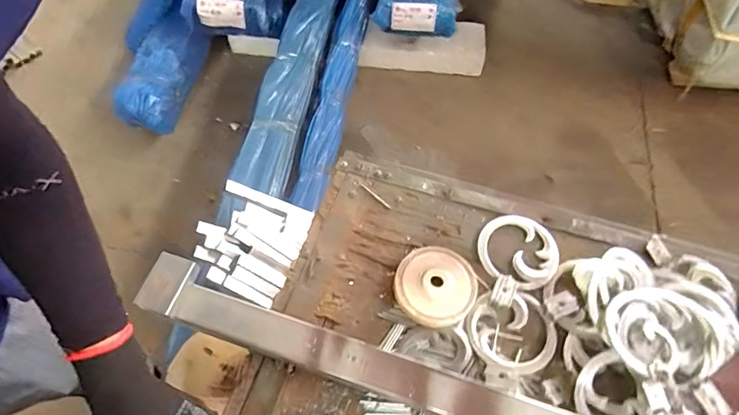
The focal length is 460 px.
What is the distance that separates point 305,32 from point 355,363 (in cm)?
134.1

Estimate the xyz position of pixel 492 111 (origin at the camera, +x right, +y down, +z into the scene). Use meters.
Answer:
(0.473, -0.368, 1.767)

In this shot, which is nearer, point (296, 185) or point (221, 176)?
point (296, 185)

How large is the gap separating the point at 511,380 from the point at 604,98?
159.0 cm

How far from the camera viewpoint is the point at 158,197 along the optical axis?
1495mm

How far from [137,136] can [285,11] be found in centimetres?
69.0

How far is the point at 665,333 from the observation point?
49.5 cm

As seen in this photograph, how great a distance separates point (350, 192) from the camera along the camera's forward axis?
62.1 centimetres

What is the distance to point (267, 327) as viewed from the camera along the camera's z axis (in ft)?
1.577

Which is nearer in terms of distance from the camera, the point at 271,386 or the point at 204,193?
the point at 271,386

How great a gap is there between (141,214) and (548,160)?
1417 millimetres

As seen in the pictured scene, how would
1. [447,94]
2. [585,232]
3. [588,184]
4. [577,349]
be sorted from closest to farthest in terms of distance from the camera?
[577,349]
[585,232]
[588,184]
[447,94]

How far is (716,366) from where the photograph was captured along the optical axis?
18.99 inches

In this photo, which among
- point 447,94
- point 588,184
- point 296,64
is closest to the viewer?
point 296,64

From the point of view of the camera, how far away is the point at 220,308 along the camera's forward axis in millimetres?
488

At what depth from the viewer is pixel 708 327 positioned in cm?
50.0

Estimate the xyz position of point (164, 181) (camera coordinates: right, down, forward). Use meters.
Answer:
(-0.677, -0.085, 1.519)

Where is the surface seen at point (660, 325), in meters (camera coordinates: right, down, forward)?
(0.315, 0.128, 0.498)

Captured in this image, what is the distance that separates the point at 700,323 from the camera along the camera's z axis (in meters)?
0.502

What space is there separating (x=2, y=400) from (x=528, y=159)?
1.609 meters

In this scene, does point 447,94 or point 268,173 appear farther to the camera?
point 447,94

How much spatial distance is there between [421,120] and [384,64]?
273 millimetres

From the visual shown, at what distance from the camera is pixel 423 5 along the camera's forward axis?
150.0 cm
